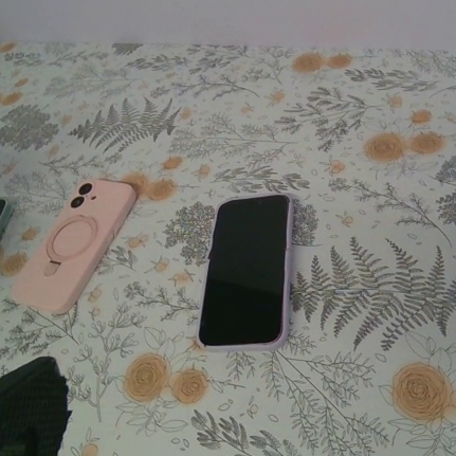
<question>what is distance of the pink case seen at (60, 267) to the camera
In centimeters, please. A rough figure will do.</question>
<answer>It's roughly 44 cm from the lens.</answer>
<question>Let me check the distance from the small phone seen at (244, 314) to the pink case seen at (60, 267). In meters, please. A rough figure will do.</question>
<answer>0.20 m or so.</answer>
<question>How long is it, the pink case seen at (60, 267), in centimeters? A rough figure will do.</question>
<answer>I make the pink case seen at (60, 267) about 15 cm.</answer>
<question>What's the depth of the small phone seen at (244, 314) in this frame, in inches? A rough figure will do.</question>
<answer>It's about 15 in away.</answer>
